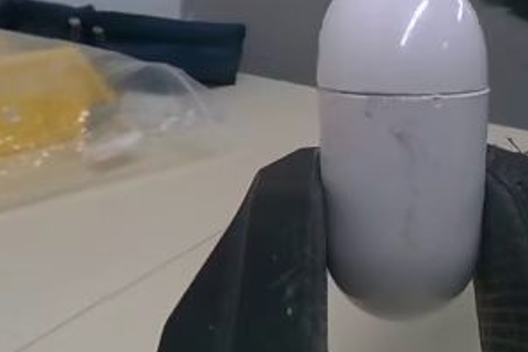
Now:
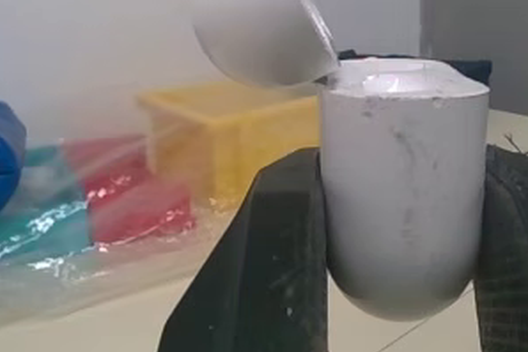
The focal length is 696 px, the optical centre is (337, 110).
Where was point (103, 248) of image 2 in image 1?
out of view
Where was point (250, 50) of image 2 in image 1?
moved
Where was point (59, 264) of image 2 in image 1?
out of view
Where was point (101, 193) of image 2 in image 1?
out of view
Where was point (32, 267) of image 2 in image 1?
out of view
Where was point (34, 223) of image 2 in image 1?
out of view
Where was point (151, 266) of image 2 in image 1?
out of view
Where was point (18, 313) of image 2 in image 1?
out of view
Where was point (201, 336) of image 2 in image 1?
on the gripper
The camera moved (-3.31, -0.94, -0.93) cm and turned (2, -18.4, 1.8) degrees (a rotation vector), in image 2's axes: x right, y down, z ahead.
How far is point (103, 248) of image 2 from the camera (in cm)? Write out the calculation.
Match in image 1: out of view, so can't triangulate
Estimated depth ≈ 44.9 cm
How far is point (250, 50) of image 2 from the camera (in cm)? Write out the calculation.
Match in image 1: it moved, so can't triangulate
Estimated depth ≈ 8.4 cm
